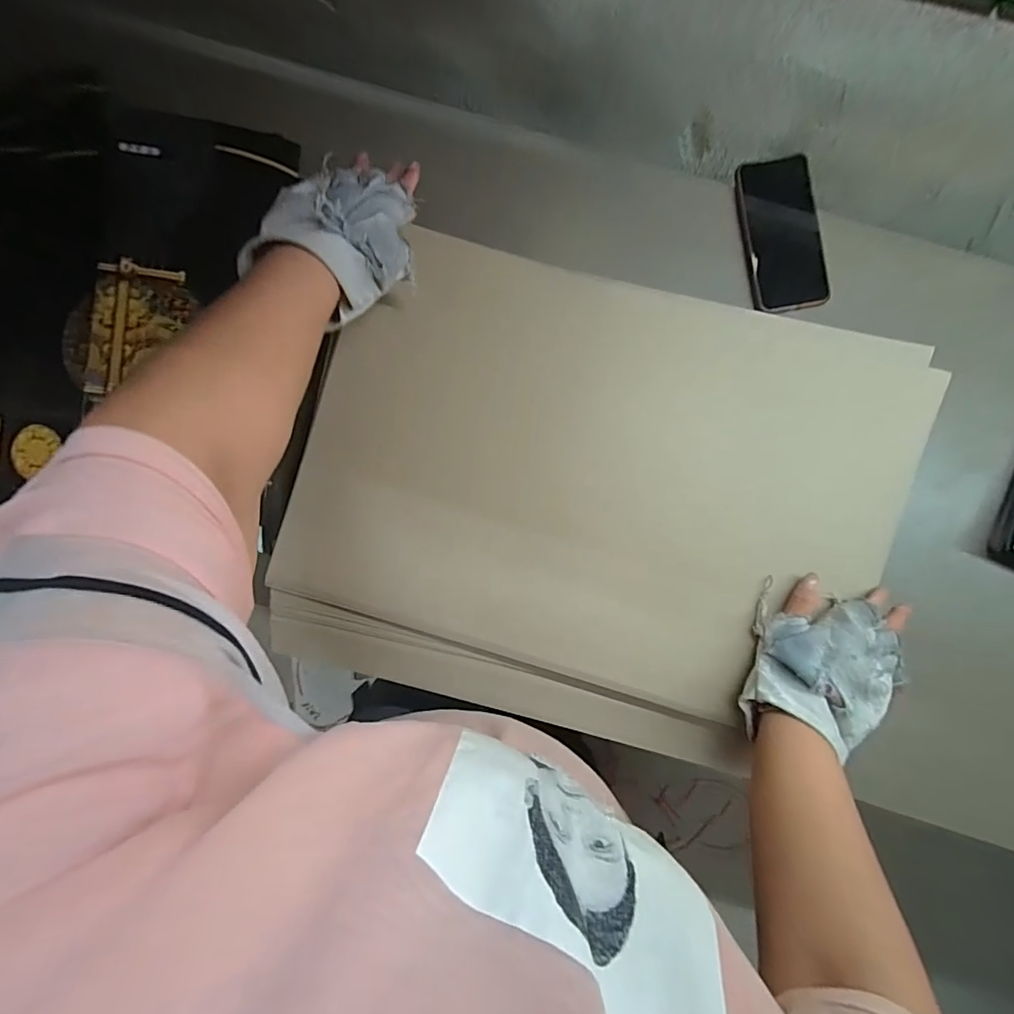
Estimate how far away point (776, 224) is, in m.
0.510
